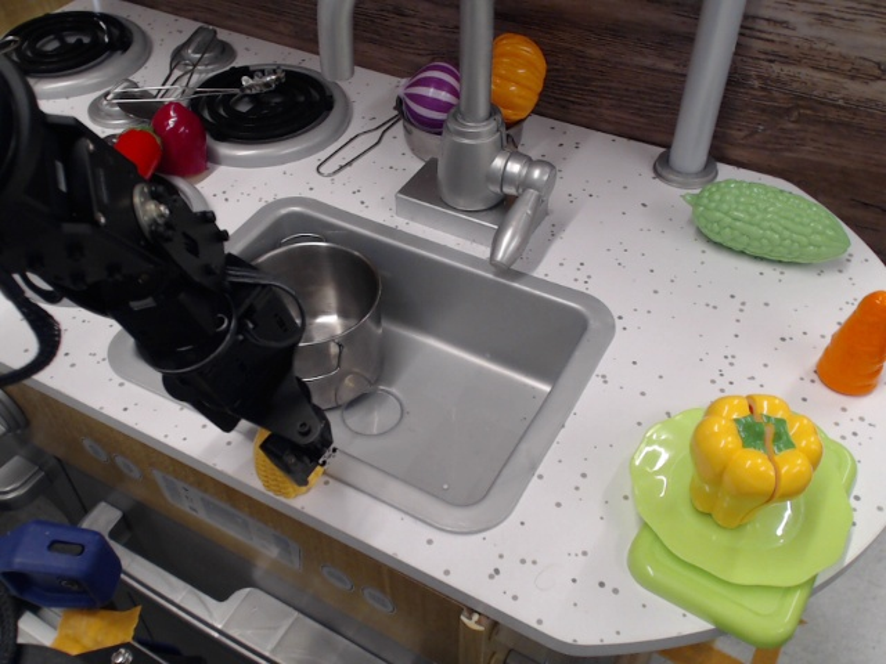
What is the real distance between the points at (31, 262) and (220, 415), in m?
0.186
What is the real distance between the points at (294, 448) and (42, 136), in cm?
19.0
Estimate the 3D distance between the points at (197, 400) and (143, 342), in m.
0.087
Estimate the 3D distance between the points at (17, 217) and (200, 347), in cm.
11.6
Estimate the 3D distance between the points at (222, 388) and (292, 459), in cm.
4.6
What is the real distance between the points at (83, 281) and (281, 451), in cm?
12.1
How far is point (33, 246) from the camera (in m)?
0.227
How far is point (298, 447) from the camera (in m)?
0.360
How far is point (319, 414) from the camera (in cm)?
36.2
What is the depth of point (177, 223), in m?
0.279
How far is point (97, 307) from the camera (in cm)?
29.9
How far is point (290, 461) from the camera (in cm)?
36.0
